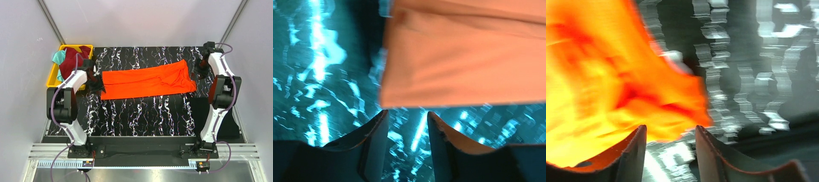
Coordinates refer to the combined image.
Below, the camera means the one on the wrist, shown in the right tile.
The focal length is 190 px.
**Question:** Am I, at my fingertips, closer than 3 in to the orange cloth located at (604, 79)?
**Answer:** No

